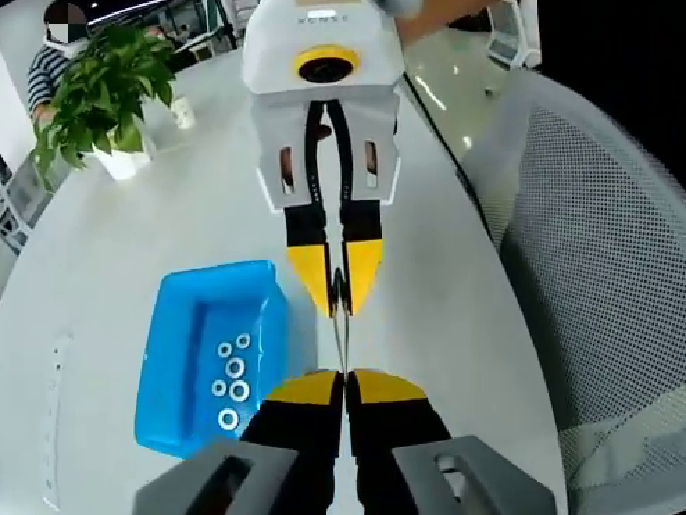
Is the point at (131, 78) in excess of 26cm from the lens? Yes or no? yes
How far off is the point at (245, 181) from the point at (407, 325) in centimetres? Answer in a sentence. My estimate is 31cm.
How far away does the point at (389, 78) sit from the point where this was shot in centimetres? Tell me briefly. 12cm.
